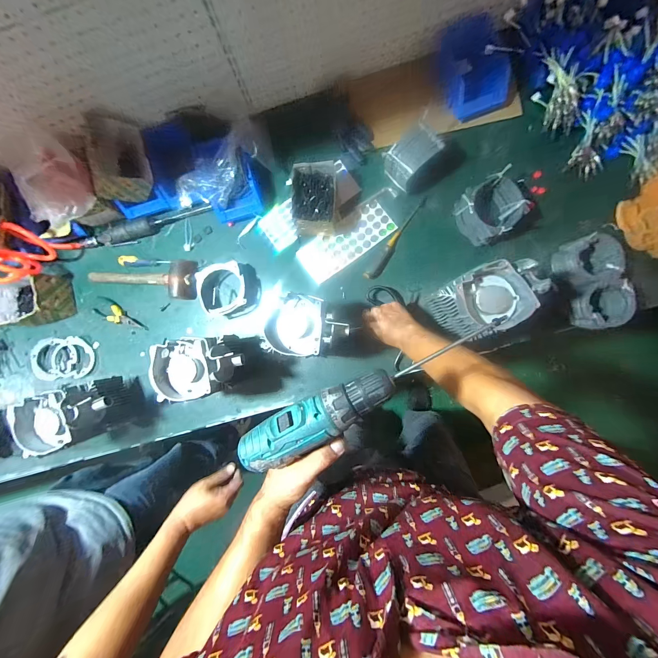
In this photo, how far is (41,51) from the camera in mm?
511

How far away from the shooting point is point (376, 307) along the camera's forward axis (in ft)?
2.075

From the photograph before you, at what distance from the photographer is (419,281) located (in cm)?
71.2

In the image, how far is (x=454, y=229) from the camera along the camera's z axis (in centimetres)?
71.2

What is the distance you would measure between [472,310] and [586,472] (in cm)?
34.1

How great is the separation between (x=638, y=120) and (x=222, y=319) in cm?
107.1

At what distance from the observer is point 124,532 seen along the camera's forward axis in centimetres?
59.5

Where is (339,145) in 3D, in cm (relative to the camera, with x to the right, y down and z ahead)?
(2.7, -46.9, 72.3)

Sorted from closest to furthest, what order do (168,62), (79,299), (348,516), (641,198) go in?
(348,516)
(168,62)
(641,198)
(79,299)

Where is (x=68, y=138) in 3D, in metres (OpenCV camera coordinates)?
(-0.546, -0.400, 0.594)

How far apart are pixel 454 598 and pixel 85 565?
661 millimetres

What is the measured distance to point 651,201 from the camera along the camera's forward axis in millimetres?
642

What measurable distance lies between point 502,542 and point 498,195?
0.724 metres

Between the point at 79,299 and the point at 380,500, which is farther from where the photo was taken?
the point at 79,299

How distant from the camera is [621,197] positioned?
0.669 meters

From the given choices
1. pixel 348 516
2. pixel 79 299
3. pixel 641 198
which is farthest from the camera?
pixel 79 299

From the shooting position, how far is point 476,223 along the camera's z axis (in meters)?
0.653

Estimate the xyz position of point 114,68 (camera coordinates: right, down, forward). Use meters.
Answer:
(-0.423, -0.515, 0.560)

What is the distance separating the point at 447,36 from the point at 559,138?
0.345 meters

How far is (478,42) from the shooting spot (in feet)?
1.998

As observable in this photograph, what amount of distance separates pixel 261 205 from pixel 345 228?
221 millimetres

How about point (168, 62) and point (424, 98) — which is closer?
point (168, 62)

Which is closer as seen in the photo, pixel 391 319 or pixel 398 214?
pixel 391 319
